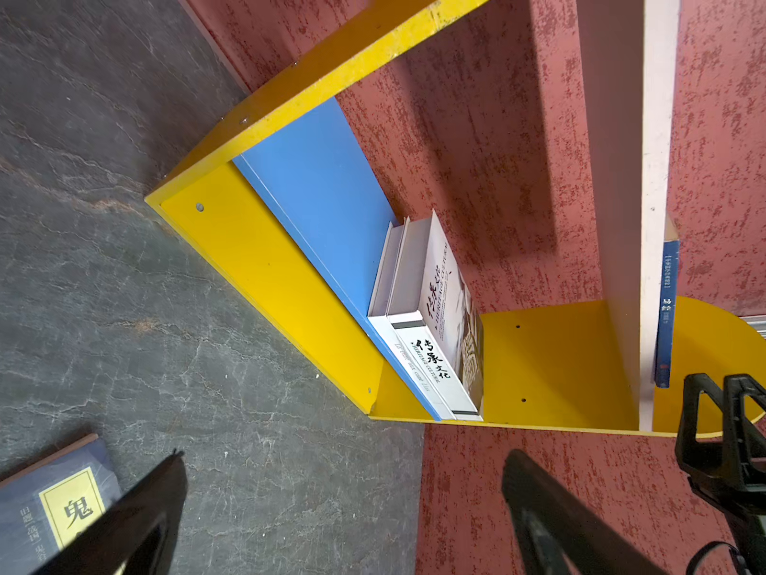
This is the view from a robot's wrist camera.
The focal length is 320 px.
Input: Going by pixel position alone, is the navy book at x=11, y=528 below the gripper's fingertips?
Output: Yes.
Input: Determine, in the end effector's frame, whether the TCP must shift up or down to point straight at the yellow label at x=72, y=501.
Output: Down.
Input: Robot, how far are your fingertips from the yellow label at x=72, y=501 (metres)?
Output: Around 0.268 m.
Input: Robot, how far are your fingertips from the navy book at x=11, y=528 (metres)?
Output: Around 0.276 m.
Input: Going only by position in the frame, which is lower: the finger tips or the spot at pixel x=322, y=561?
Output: The spot at pixel x=322, y=561.
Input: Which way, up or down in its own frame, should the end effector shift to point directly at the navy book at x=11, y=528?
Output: Down.
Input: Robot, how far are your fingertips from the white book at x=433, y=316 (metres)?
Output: Around 0.310 m.
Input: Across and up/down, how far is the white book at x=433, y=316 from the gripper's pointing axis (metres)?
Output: Right 0.105 m, down 0.118 m.
